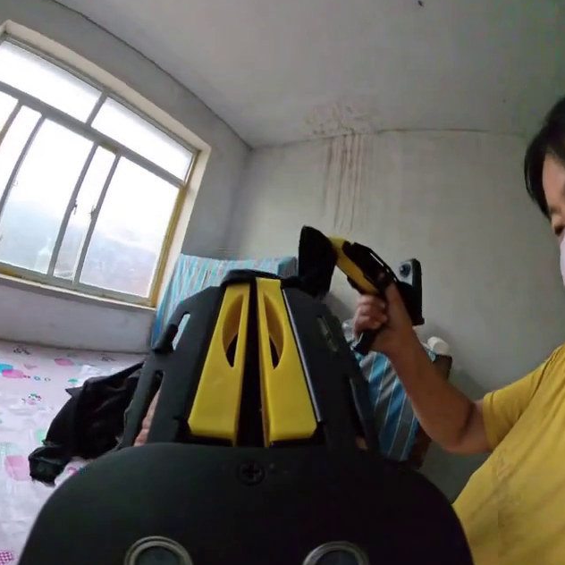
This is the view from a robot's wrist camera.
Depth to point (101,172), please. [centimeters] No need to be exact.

About 186 cm

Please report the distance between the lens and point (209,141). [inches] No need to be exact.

About 105 in

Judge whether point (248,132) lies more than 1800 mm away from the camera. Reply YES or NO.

YES

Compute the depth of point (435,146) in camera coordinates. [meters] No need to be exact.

About 2.19 m

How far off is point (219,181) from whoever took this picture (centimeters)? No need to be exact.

About 292 cm

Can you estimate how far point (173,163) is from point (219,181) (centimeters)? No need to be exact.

About 61 cm

